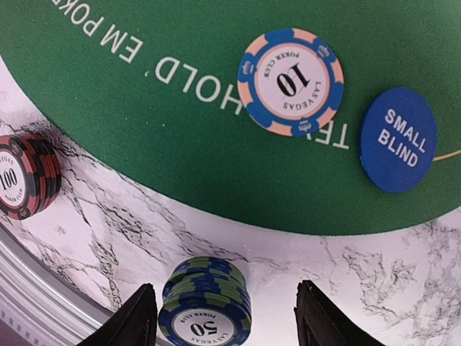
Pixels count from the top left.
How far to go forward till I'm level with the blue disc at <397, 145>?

1.0 in

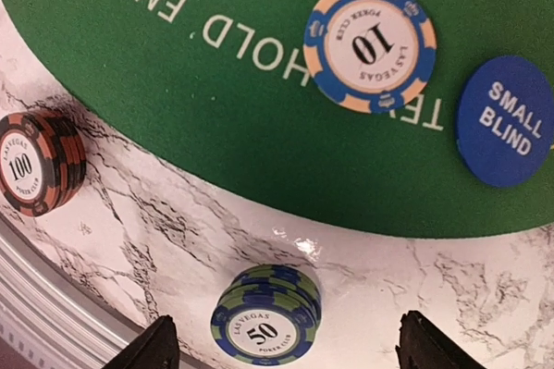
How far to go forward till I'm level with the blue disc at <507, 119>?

1.2 in

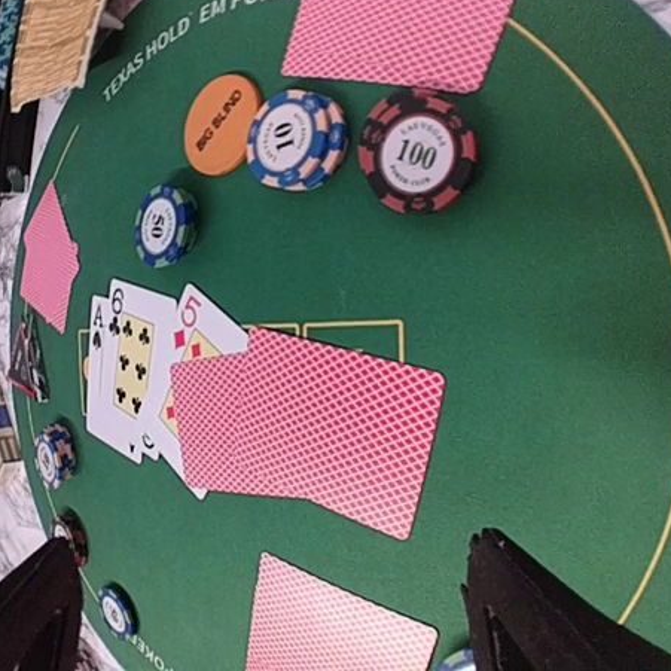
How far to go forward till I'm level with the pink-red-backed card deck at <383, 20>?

5.7 in

